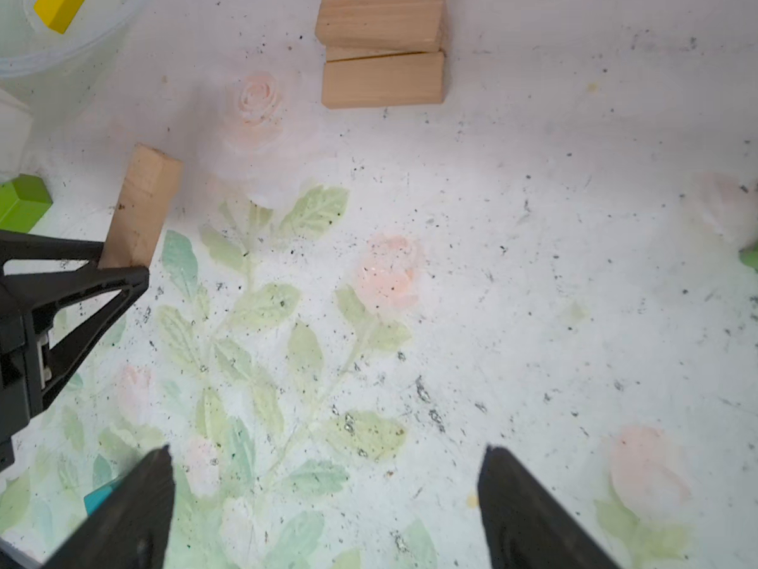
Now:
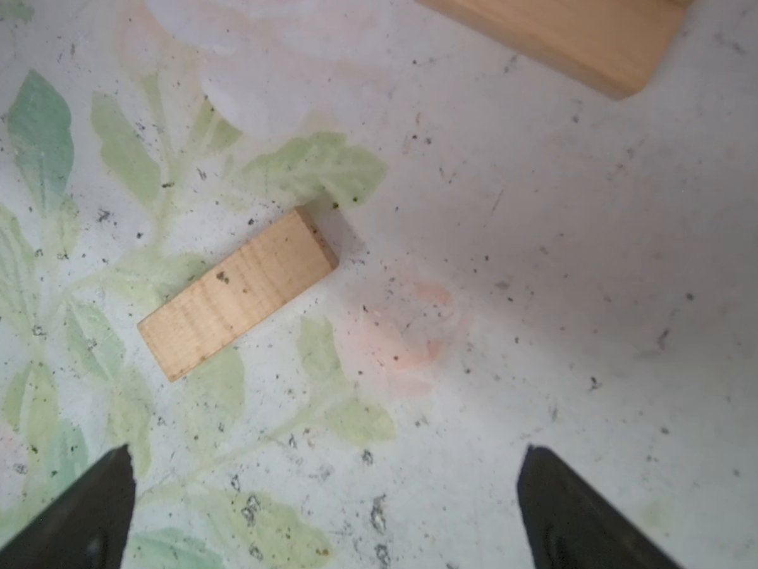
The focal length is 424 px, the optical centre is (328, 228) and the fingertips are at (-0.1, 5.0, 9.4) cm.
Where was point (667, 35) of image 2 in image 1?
[441, 66]
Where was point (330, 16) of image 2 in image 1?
[295, 135]
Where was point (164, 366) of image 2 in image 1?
[274, 355]
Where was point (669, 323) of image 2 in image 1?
[525, 196]
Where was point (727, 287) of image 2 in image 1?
[545, 162]
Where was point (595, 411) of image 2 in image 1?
[512, 265]
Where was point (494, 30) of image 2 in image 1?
[366, 103]
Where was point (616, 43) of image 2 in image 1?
[419, 81]
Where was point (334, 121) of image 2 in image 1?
[314, 181]
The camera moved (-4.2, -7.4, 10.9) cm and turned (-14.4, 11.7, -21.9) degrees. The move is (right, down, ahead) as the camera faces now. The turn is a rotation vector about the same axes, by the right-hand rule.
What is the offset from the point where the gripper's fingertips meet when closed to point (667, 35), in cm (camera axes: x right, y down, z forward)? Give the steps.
In image 1: (441, 66)
Lens distortion: small
Corrected for the turn = (441, 66) rotated by (14.4, -11.7, 21.9) degrees = (438, -13)
Parallax in x = 438 - 667 = -229 px
Pixels from centre = 438 - 328 = 110 px
Depth = (focal length * move right - pixels from centre * move ahead) / parallax = (424 * (-4.2) - 110 * 10.9) / (-229) = (-1780.8 - 1199) / (-229) = -2979.8 / (-229) = 13.0 cm
Right of the camera: about 10.4 cm
Down from the camera: about -5.5 cm
Offset = (right, down, depth) - fingertips = (10.4, -5.5, 13.0) - (-0.1, 5.0, 9.4) = (10.5, -10.5, 3.6) cm
Is that point where the fingertips would close? no
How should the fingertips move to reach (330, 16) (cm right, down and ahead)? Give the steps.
In image 1: (295, 135)
Lens distortion: small, but non-square pixels can throw off triangulation
Depth: about 15.2 cm
Right of the camera: about 0.1 cm
Down from the camera: about -7.1 cm
Offset = (right, down, depth) - fingertips = (0.1, -7.1, 15.2) - (-0.1, 5.0, 9.4) = (0.2, -12.1, 5.8) cm
Is that point where the fingertips would close? no
